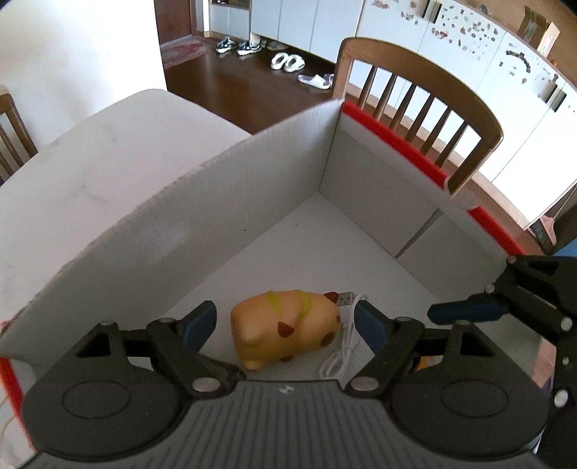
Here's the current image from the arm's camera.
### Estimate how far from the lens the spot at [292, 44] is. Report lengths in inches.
65.5 in

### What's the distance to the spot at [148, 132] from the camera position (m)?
0.287 m

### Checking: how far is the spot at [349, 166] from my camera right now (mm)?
211 mm

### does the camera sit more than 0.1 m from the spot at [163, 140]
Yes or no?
yes

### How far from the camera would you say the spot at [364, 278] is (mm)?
223 mm

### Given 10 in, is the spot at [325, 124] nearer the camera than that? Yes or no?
yes

